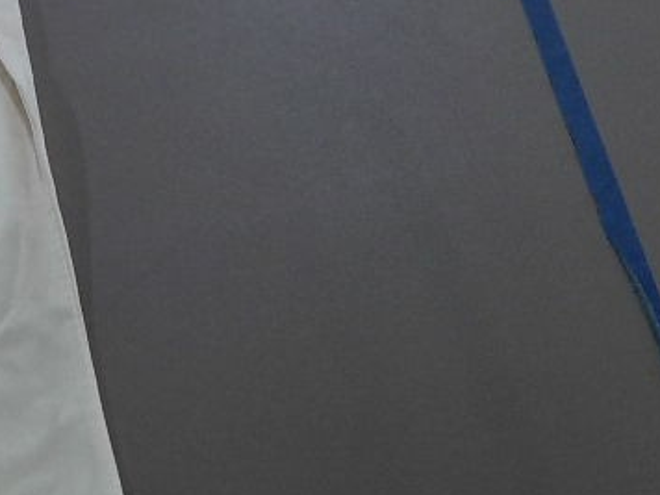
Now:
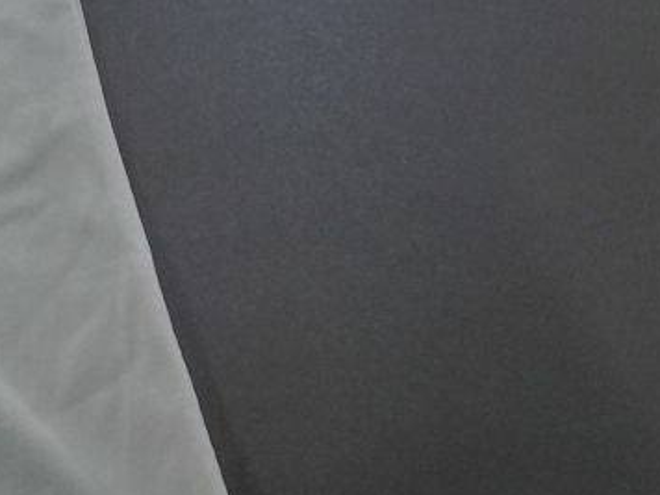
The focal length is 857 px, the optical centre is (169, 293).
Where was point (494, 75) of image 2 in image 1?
[393, 388]
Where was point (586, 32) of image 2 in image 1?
[467, 352]
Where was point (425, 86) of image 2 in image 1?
[340, 395]
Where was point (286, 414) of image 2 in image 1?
out of view
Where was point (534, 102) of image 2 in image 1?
[422, 414]
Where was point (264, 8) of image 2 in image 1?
[222, 318]
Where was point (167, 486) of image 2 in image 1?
out of view
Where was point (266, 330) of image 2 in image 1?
out of view
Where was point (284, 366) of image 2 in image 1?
out of view
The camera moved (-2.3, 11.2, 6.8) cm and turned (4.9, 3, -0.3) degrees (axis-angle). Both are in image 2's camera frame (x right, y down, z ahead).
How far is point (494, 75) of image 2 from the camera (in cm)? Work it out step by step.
Same point in image 1: (393, 388)
Lens distortion: small
Without the rotation = (393, 388) rotated by (-4.9, -3, 0.3) degrees = (348, 463)
Disparity in y = 463 - 75 = 388 px
Pixels from centre = 463 - 293 = 170 px
Depth = (focal length × move down - pixels from centre × move ahead) / disparity = (857 × 11.2 - 170 × 6.8) / 388 = (9598.4 - 1156) / 388 = 8442.4 / 388 = 21.8 cm
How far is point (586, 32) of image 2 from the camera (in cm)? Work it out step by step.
Same point in image 1: (467, 352)
Lens distortion: small
Without the rotation = (467, 352) rotated by (-4.9, -3, 0.3) degrees = (420, 426)
Disparity in y = 426 - 32 = 394 px
Pixels from centre = 426 - 293 = 133 px
Depth = (focal length × move down - pixels from centre × move ahead) / disparity = (857 × 11.2 - 133 × 6.8) / 394 = (9598.4 - 904.4) / 394 = 8694 / 394 = 22.1 cm
